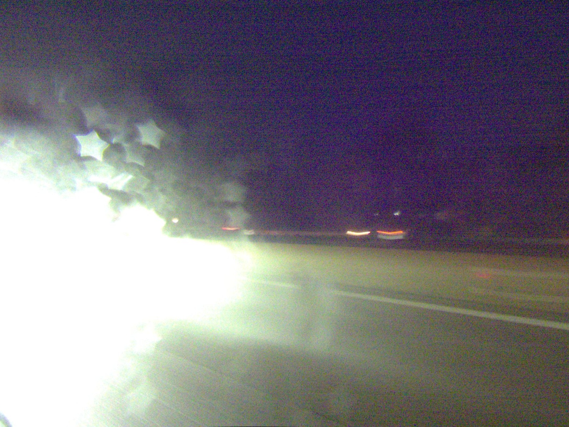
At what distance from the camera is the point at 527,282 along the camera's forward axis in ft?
19.4

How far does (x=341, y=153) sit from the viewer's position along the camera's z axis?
46.7m

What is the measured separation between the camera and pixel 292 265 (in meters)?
8.64

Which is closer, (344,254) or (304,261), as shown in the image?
(344,254)

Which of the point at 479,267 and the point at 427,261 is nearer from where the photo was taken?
the point at 479,267

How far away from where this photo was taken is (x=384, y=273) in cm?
729

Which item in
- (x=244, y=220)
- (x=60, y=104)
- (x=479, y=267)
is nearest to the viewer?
(x=60, y=104)

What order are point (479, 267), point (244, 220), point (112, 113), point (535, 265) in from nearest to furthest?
point (112, 113) < point (535, 265) < point (479, 267) < point (244, 220)

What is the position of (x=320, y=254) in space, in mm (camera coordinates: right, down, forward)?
(824, 907, 8198)

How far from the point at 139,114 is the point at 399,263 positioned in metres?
6.45

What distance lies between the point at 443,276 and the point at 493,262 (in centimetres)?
81

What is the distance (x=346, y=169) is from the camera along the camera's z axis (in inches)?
1828

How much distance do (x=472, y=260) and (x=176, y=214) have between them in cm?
7138

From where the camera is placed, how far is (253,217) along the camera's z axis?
118 feet

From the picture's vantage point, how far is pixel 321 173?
168 ft

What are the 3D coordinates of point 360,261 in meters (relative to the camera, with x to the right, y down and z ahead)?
(1.58, 0.97, 7.61)

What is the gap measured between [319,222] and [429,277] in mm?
45108

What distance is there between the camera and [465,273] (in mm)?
6412

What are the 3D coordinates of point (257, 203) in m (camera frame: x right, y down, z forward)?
(-2.80, -0.98, 35.95)

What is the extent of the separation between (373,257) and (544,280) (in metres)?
2.73

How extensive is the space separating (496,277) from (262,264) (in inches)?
200

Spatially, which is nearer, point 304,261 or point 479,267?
point 479,267

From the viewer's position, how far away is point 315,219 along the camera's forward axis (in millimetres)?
52293
